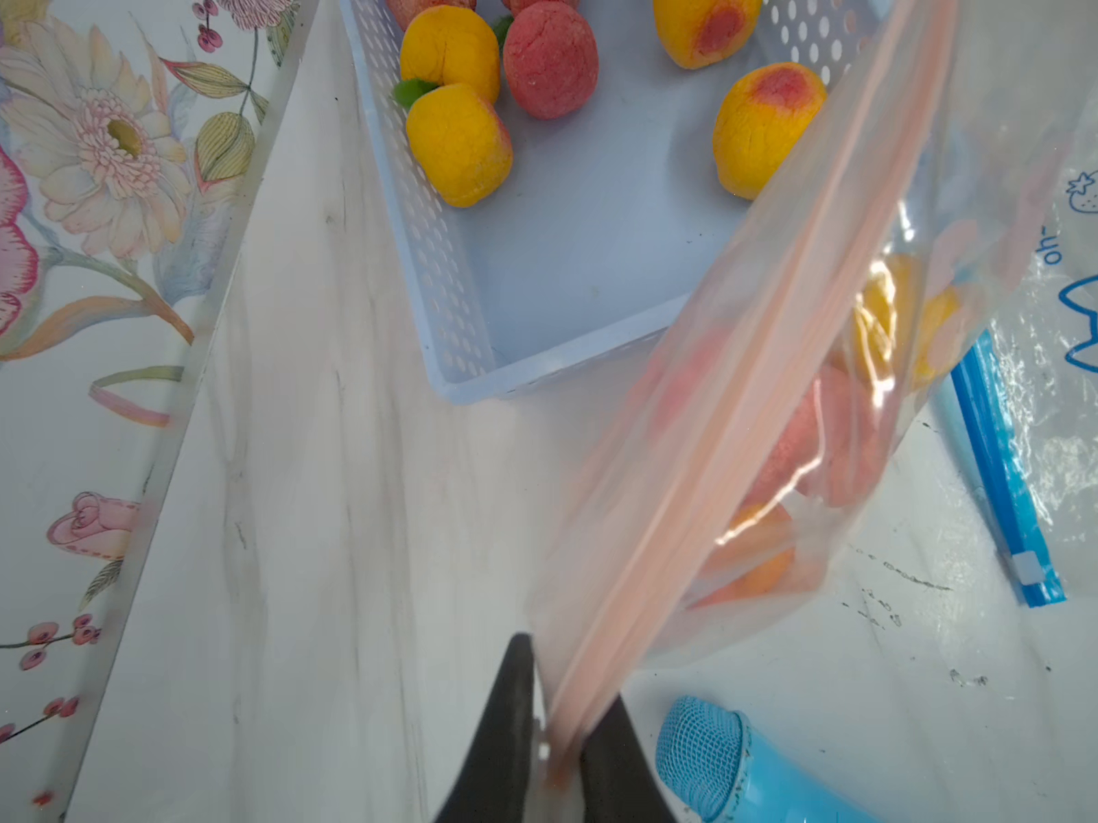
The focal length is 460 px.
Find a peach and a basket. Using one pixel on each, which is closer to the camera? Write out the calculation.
Peach: at (703, 29), depth ≈ 26.0 cm
Basket: at (547, 276), depth ≈ 30.4 cm
Comparison: 26.0 < 30.4
Closer: peach
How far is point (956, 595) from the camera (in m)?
0.235
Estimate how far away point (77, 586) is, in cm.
35.5
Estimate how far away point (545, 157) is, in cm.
31.4
